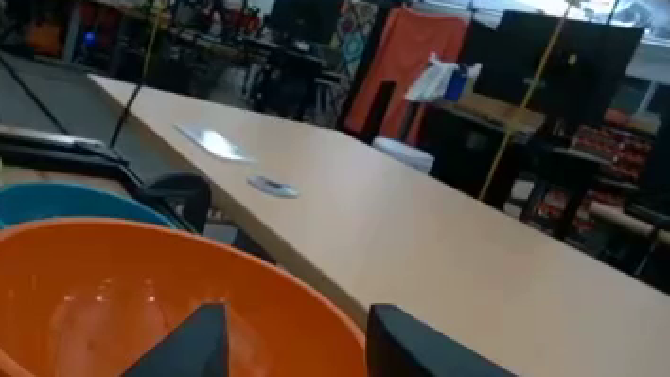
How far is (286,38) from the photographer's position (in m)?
3.323

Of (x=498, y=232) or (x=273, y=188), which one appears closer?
(x=273, y=188)

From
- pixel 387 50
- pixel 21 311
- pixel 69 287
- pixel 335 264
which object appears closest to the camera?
pixel 21 311

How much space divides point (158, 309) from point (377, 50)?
2.805m

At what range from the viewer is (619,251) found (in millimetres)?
2009

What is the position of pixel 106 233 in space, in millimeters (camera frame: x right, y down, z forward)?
(-149, 29, 377)

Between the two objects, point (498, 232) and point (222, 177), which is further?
point (498, 232)

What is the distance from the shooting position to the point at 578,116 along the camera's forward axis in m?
2.080

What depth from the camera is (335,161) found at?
1.172 meters

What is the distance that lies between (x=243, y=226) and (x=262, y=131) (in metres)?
0.531

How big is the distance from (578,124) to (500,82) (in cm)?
40.1

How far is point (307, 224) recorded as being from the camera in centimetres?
73.8

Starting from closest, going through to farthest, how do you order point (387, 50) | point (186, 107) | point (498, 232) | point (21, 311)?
point (21, 311), point (498, 232), point (186, 107), point (387, 50)

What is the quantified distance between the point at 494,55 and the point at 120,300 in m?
2.310

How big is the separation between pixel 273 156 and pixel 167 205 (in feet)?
1.139

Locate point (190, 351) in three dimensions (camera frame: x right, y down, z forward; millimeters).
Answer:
(-20, 22, 80)

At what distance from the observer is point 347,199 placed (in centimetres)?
92.1

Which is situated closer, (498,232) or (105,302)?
(105,302)

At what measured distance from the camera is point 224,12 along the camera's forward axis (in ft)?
12.848

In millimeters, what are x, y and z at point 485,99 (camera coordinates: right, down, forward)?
(548, -330, 2430)

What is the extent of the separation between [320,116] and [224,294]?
2813 millimetres

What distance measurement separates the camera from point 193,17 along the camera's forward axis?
12.859 ft

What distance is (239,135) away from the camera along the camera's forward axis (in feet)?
3.646
